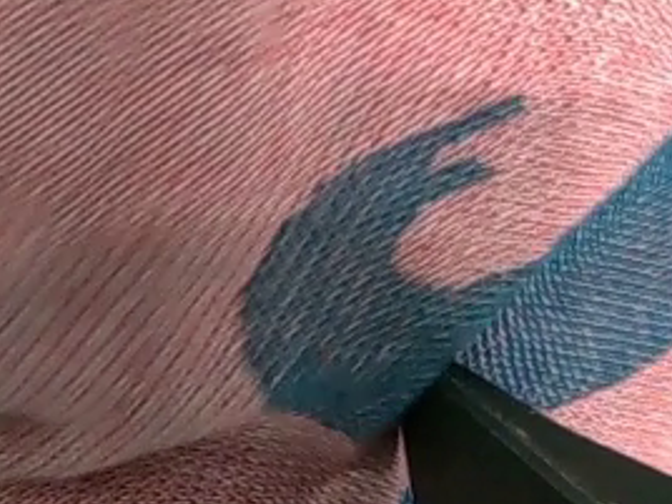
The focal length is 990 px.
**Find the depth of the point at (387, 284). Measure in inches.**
It's 5.5in away.

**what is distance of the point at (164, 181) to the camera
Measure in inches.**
About 5.1in from the camera.

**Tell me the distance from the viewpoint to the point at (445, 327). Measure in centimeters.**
14.4cm from the camera.

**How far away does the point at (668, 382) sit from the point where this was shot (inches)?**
It's about 6.4in away.

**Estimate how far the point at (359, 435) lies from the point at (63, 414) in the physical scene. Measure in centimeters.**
Roughly 4.4cm in a straight line.

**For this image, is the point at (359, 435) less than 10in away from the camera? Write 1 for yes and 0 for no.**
1

